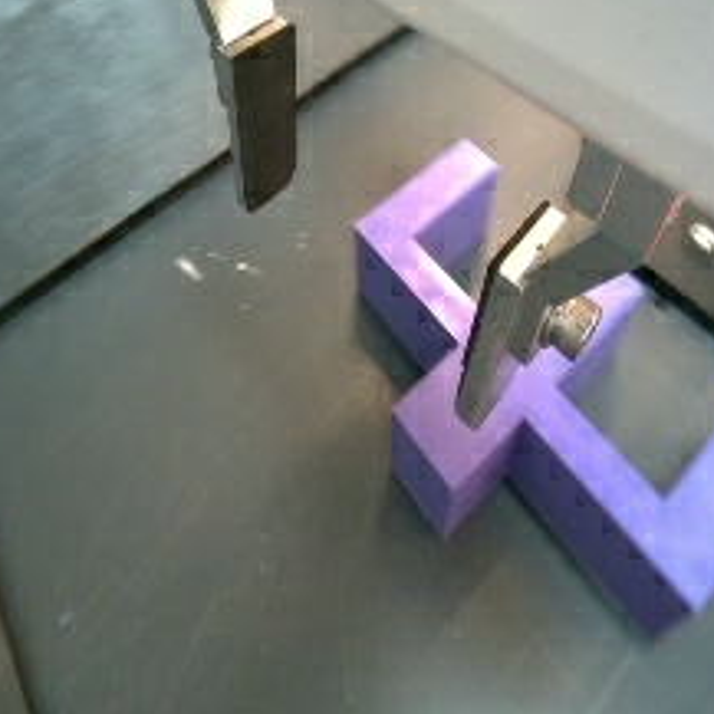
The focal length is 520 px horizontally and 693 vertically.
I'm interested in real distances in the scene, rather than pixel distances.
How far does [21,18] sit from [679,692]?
1.120 feet

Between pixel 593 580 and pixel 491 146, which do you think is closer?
pixel 593 580

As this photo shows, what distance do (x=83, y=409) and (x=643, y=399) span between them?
237 millimetres

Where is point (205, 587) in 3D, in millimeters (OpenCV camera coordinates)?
(-55, 63, 183)

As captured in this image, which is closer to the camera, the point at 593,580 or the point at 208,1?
the point at 208,1

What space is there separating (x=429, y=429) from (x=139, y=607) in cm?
11.5

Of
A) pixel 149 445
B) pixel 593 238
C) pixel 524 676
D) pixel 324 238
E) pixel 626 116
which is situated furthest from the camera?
pixel 324 238

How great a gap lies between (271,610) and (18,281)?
0.178 meters

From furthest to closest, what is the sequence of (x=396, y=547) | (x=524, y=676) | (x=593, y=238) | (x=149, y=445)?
(x=149, y=445) > (x=396, y=547) > (x=524, y=676) > (x=593, y=238)

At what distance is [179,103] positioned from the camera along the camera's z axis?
276mm

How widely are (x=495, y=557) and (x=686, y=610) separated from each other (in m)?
0.057

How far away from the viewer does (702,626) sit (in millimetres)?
174

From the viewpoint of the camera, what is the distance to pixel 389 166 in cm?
28.7

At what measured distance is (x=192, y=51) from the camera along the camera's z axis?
10.96 inches

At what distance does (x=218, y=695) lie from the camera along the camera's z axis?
0.166 metres

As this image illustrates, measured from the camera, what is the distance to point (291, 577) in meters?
0.184

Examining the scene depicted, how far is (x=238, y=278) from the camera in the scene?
25.3 centimetres

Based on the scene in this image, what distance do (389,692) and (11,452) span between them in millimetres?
173

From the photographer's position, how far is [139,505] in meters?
0.199

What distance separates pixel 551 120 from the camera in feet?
0.984

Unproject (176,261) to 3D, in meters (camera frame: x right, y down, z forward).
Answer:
(-0.092, -0.037, 0.260)

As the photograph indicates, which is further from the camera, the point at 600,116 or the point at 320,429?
the point at 320,429

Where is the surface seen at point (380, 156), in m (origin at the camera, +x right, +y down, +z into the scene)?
(0.013, -0.084, 0.291)
